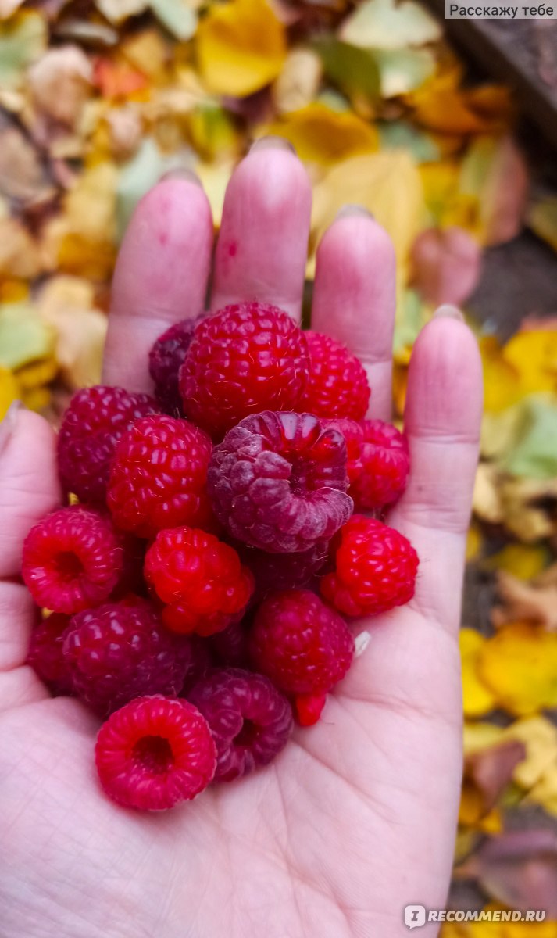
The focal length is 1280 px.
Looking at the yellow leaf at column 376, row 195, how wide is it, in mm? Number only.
43
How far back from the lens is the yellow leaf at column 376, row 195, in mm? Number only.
515
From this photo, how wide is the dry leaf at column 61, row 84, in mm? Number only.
31
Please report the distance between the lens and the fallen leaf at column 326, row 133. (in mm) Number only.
526
